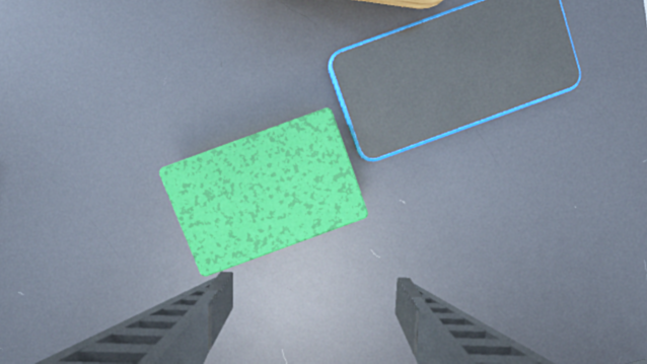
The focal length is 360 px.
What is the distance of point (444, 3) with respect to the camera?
242 millimetres

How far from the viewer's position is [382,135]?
9.46 inches

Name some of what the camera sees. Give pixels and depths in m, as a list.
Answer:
- phone (452, 72): 0.238 m
- sponge (265, 192): 0.209 m

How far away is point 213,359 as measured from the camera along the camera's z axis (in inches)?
10.17

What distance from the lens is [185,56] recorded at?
239 millimetres

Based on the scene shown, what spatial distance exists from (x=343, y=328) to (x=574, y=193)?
0.193m

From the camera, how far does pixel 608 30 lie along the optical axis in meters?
0.248

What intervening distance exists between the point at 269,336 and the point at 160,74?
0.648 ft

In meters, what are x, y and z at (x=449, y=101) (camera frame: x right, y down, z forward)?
(0.085, -0.054, 0.240)

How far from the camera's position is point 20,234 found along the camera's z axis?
0.246m

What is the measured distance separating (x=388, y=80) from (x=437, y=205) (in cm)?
9.4

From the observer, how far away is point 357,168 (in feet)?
0.820

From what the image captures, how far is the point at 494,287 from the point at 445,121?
127mm

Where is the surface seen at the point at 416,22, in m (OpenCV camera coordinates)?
(0.061, -0.105, 0.236)

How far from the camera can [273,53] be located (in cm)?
24.1
